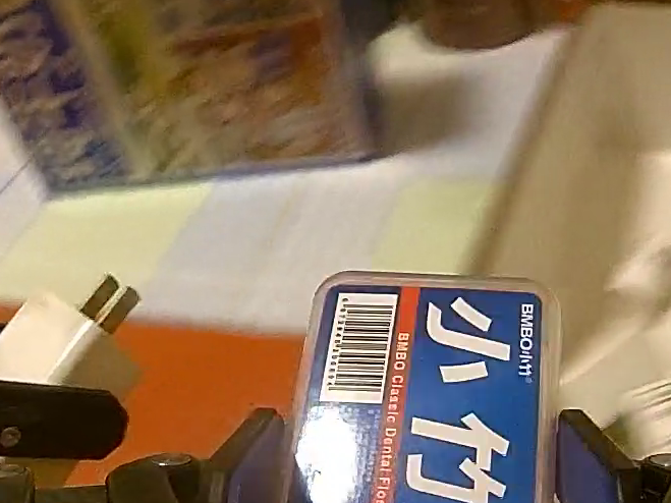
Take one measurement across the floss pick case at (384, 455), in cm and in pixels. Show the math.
True size ≈ 4.6 cm
Edges: (288, 451), (554, 463)
Size in the image = sqrt((554 - 288)^2 + (463 - 451)^2) = 266 px
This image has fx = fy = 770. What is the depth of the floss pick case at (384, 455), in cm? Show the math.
Distance = focal length * true size / size in the image = 770 * 4.6 / 266 = 13.3 cm
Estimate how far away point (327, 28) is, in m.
0.458
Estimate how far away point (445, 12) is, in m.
0.614
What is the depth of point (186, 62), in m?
0.477
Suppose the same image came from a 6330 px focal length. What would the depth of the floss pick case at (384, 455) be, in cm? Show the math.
Distance = focal length * true size / size in the image = 6330 * 4.6 / 266 = 109.5 cm
